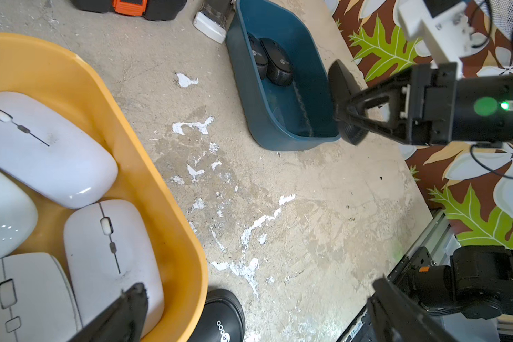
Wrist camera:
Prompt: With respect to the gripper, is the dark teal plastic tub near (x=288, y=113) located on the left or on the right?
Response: Right

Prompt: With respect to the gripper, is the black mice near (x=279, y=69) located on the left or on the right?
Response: Right

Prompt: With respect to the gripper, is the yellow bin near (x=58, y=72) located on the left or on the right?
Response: Left

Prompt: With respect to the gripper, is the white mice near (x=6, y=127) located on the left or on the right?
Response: Left

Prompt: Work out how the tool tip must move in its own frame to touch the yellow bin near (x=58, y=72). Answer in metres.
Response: Left 0.175 metres / up 0.064 metres / forward 0.146 metres

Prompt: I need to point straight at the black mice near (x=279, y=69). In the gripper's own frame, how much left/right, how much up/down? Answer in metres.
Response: Right 0.026 metres / up 0.043 metres

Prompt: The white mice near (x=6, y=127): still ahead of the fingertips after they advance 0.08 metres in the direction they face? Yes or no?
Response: Yes

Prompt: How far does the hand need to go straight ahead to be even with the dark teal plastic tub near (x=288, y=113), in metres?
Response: 0.349 metres

